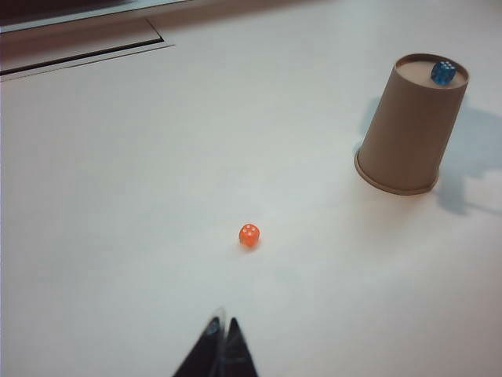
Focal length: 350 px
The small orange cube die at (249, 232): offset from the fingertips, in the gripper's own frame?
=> Right: 0.2 cm, then down: 7.3 cm, then forward: 14.6 cm.
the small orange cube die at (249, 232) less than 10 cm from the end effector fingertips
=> No.
